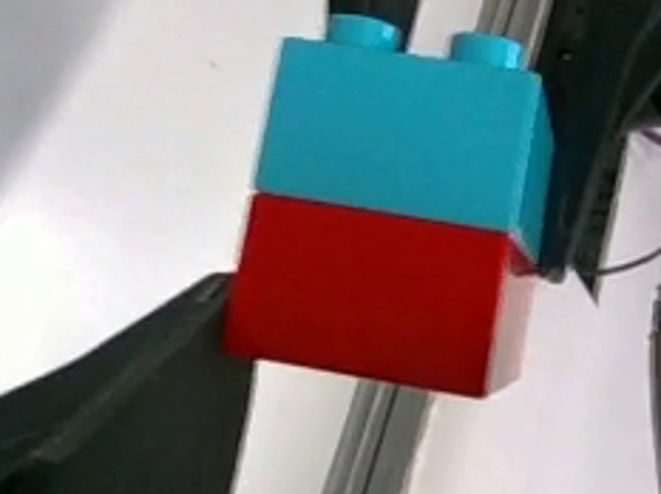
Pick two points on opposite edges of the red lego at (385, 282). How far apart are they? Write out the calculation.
Physical size ≈ 1.9 cm
Opposite edges: (370, 377), (396, 217)
Size in pixels = √((396 − 370)² + (377 − 217)²) = 162 px
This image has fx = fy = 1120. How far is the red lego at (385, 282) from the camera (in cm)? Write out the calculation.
Distance from the camera = focal length × physical size ÷ size in pixels = 1120 × 1.9 ÷ 162 = 13.1 cm
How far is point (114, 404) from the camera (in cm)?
9.9
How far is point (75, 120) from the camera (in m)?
0.377
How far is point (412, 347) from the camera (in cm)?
12.8
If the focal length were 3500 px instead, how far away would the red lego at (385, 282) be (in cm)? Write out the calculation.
Distance from the camera = focal length × physical size ÷ size in pixels = 3500 × 1.9 ÷ 162 = 41.0 cm
